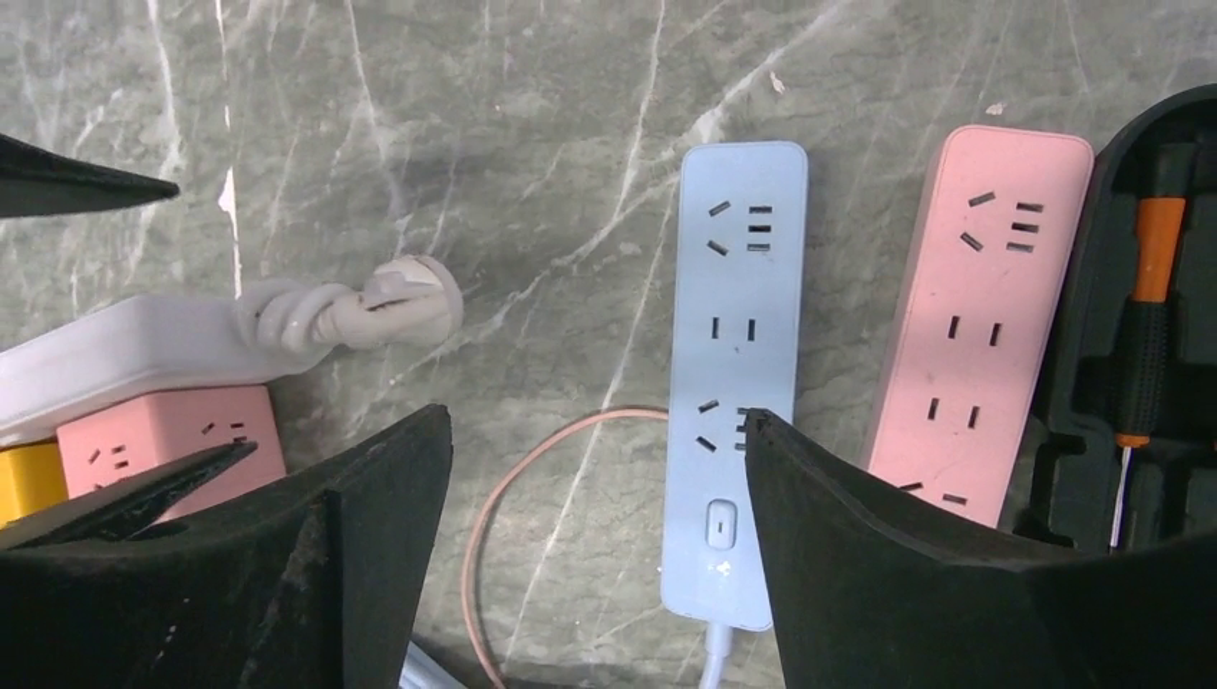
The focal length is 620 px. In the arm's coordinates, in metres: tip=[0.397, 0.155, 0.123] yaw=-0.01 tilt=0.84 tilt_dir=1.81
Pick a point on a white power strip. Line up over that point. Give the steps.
White power strip: pixel (158, 343)
Where the gripper would land: (666, 378)
Error right in the image ≈ -0.179 m
Error up in the image ≈ 0.013 m
Image right, in the arm's axes = (cos(yaw), sin(yaw)) = (cos(-0.01), sin(-0.01)) = (1.000, -0.010)
Image up, in the arm's axes = (-sin(yaw), cos(yaw)) = (0.010, 1.000)
Move = error right * image right + error up * image up = -0.179 * (1.000, -0.010) + 0.013 * (0.010, 1.000) = (-0.179, 0.015) m
New position = tip + move = (0.397, 0.155) + (-0.179, 0.015) = (0.218, 0.170) m
Distance to move = sqrt((-0.179)^2 + 0.015^2) = 0.180 m
Lined up to begin with (within 0.02 m)? 0.180 >= 0.02, so no
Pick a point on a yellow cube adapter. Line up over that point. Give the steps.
Yellow cube adapter: pixel (32, 465)
Where the gripper would land: (666, 378)
Error right in the image ≈ -0.280 m
Error up in the image ≈ -0.044 m
Image right, in the arm's axes = (cos(yaw), sin(yaw)) = (cos(-0.01), sin(-0.01)) = (1.000, -0.010)
Image up, in the arm's axes = (-sin(yaw), cos(yaw)) = (0.010, 1.000)
Move = error right * image right + error up * image up = -0.280 * (1.000, -0.010) + (-0.044) * (0.010, 1.000) = (-0.280, -0.041) m
New position = tip + move = (0.397, 0.155) + (-0.280, -0.041) = (0.117, 0.114) m
Distance to move = sqrt((-0.280)^2 + (-0.041)^2) = 0.283 m
Lined up to begin with (within 0.02 m)? 0.283 >= 0.02, so no
